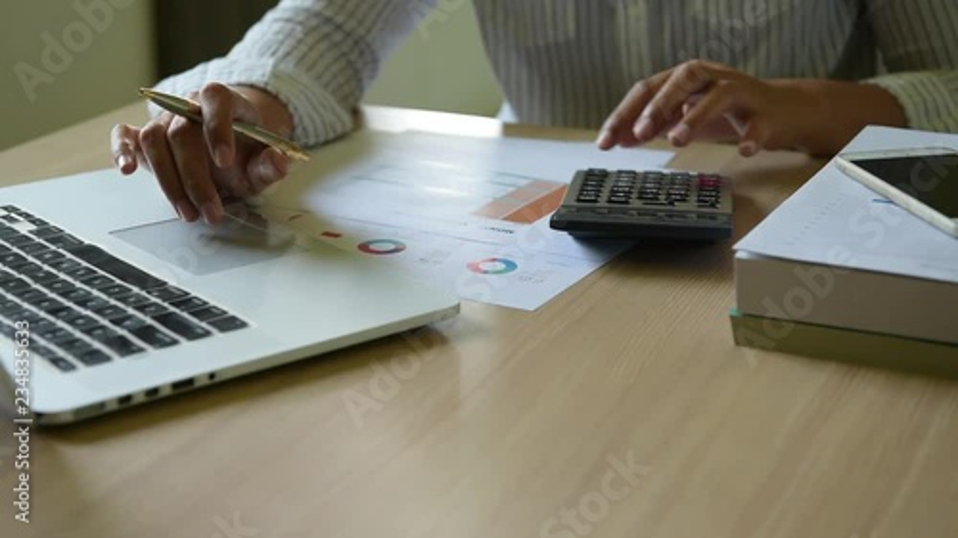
The physical length of the gold pen comes to roughly 0.12 m.
Looking through the camera, the white paper document at (455, 209) is about 1.33 m away.
Tip to tip, the laptop trackpad measures about 0.12 m.
